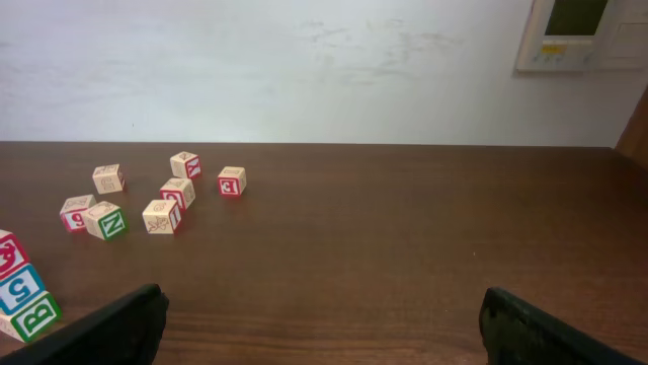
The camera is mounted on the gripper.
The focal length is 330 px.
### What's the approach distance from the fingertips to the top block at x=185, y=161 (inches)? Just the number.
15.1

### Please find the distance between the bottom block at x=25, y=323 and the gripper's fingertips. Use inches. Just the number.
11.8

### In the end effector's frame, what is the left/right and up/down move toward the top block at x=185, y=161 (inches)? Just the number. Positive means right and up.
[-8.0, -4.1]

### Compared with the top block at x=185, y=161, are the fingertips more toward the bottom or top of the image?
bottom

